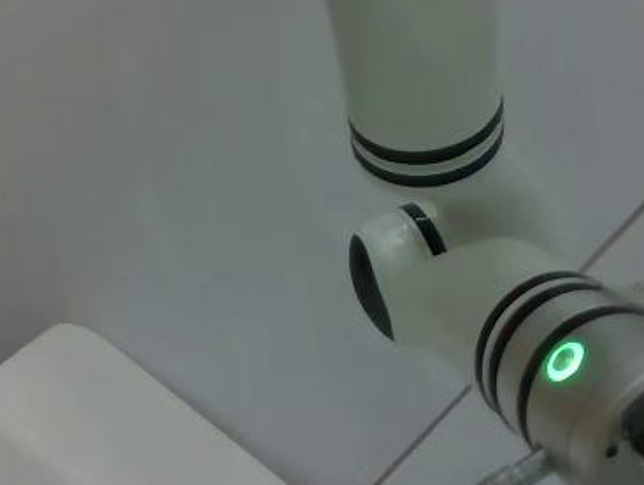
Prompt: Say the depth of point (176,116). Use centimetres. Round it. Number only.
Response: 63

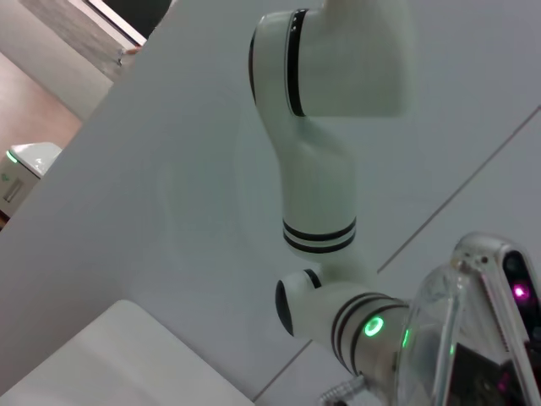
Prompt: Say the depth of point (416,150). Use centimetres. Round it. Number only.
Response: 62

